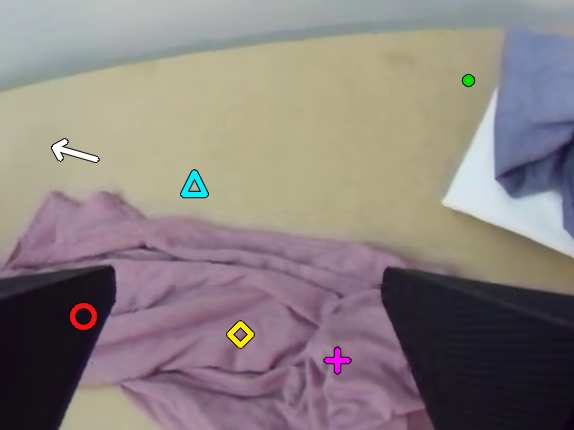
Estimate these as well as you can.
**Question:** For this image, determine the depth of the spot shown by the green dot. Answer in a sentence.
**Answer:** It's 40.8 cm away.

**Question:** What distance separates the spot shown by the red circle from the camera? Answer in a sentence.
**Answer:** I'd estimate 8.5 cm.

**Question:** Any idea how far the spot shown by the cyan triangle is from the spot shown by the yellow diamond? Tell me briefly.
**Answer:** roughly 15.8 cm

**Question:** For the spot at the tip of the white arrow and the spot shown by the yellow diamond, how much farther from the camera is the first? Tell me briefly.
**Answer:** by 12.1 cm

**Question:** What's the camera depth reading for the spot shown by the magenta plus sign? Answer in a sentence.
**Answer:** It's about 33.1 cm away.

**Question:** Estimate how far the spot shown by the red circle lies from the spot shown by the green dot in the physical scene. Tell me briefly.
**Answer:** Roughly 43.2 cm.

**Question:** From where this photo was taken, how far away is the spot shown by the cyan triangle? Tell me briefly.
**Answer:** 42.0 cm from the camera.

